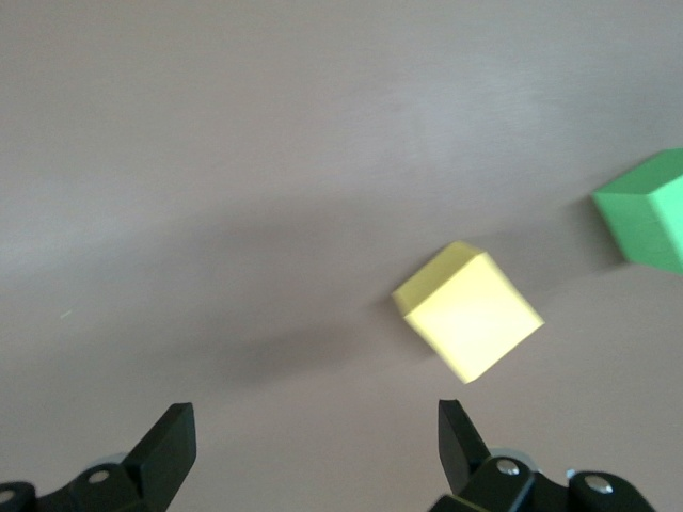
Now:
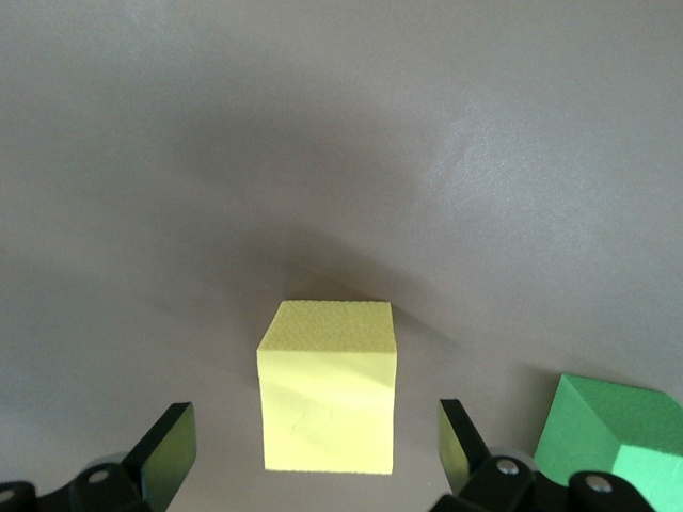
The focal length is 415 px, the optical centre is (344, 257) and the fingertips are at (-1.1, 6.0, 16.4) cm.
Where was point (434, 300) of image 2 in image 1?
[478, 216]
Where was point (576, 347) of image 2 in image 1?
[586, 170]
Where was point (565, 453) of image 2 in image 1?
[635, 233]
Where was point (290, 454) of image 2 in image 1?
[473, 358]
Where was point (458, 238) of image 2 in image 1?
[459, 170]
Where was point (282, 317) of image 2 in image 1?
[406, 293]
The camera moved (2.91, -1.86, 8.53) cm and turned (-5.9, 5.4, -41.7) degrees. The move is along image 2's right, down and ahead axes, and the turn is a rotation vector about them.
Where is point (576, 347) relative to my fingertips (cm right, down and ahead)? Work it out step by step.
Match in image 1: (586, 170)
Lens distortion: small
Without the rotation = (586, 170) rotated by (5.9, -5.4, 41.7) degrees = (551, 297)
Parallax in y = 297 - 347 = -50 px
Pixels from centre = 297 - 257 = 40 px
Depth = (focal length * move down - pixels from centre * move ahead) / parallax = (415 * (-1.86) - 40 * 8.53) / (-50) = (-771.9 - 341.2) / (-50) = -1113.1 / (-50) = 22.3 cm
Right of the camera ≈ 12.7 cm
Down from the camera ≈ 4.9 cm
From the fingertips = (right, down, depth) - fingertips = (12.7, 4.9, 22.3) - (-1.1, 6.0, 16.4) = (13.8, -1.1, 5.9) cm
Would closing now pinch that exact spot? no
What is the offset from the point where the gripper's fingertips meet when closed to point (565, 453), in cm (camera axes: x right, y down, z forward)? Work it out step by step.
Match in image 1: (635, 233)
Lens distortion: small
Without the rotation = (635, 233) rotated by (5.9, -5.4, 41.7) degrees = (541, 370)
Parallax in y = 370 - 453 = -83 px
Pixels from centre = 370 - 257 = 113 px
Depth = (focal length * move down - pixels from centre * move ahead) / parallax = (415 * (-1.86) - 113 * 8.53) / (-83) = (-771.9 - 963.89) / (-83) = -1735.79 / (-83) = 20.9 cm
Right of the camera ≈ 11.2 cm
Down from the camera ≈ 10.1 cm
From the fingertips = (right, down, depth) - fingertips = (11.2, 10.1, 20.9) - (-1.1, 6.0, 16.4) = (12.3, 4.1, 4.5) cm
Would closing now pinch that exact spot? no
